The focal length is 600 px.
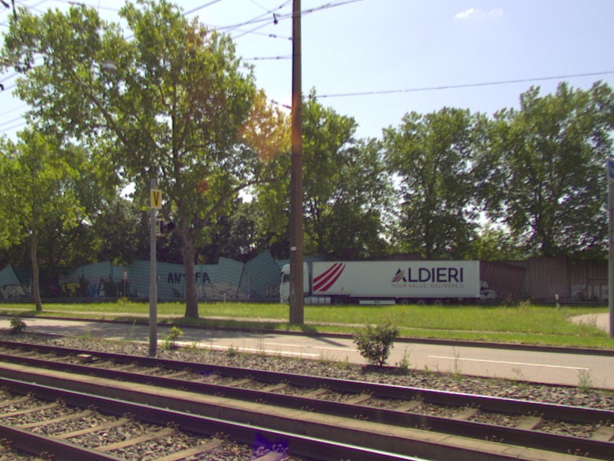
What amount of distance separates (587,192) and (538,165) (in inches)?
184

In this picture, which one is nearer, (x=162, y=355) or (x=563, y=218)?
(x=162, y=355)

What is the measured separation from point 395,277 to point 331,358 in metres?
40.9

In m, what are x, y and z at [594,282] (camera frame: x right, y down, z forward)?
(23.97, 4.44, 56.07)

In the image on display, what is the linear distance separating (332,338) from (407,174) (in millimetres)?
37874

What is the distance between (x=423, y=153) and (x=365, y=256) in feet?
33.3

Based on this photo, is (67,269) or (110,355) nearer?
(110,355)

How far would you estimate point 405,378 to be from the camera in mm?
9246

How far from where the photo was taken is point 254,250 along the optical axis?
64.9 metres

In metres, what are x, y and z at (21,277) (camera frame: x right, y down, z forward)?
(-31.71, 4.90, 62.64)

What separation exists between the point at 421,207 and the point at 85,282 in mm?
34780

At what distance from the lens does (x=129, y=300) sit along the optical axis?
6066 cm

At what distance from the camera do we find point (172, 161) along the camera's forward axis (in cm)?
2390

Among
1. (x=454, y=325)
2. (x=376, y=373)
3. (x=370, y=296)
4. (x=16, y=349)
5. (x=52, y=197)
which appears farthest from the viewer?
(x=370, y=296)

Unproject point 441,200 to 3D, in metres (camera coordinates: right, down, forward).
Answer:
(11.54, -2.44, 56.33)

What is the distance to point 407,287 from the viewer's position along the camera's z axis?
52624 millimetres

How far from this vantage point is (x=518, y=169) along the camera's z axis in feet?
181

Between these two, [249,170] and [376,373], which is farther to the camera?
[249,170]

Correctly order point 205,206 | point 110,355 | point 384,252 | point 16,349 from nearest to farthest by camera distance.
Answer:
point 110,355 < point 16,349 < point 205,206 < point 384,252

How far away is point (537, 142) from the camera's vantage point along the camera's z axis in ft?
180

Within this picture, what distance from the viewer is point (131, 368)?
410 inches

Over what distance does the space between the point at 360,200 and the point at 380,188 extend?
3272 mm

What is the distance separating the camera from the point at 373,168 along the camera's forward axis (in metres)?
60.9
